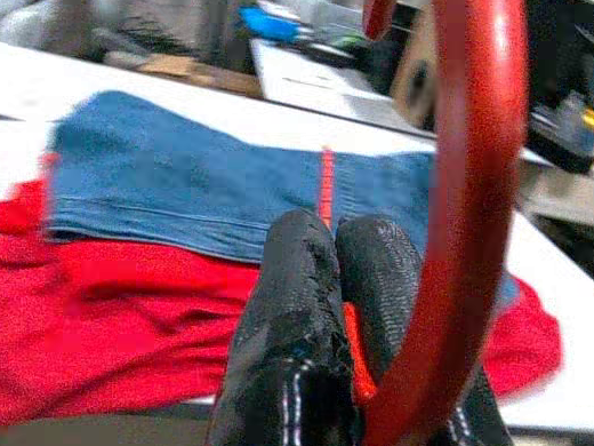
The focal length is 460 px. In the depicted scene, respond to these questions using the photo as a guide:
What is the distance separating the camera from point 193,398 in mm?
257

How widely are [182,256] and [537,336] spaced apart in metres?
0.278

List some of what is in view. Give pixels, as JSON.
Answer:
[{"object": "thin red plastic hanger", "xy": [455, 159]}]

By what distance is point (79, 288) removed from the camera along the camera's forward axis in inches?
10.97

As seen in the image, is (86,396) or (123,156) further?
(123,156)

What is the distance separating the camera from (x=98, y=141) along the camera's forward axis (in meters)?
0.373

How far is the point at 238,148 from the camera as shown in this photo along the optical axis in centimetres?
45.8

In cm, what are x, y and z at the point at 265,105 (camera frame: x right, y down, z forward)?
(-6.0, -22.3, 86.1)

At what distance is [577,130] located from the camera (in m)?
1.063

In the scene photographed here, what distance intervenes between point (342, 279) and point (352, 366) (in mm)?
18

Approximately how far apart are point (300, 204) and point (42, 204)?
20.7 centimetres

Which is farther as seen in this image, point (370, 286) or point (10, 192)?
point (10, 192)

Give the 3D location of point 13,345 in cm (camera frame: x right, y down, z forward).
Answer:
(-14.8, 6.4, 23.9)

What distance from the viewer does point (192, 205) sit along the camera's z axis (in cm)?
36.5

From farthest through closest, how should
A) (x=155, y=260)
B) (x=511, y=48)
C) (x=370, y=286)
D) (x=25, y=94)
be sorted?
(x=25, y=94) → (x=155, y=260) → (x=370, y=286) → (x=511, y=48)

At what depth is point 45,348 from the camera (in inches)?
9.60

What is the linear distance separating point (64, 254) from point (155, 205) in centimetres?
7.7

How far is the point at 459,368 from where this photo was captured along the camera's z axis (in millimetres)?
55
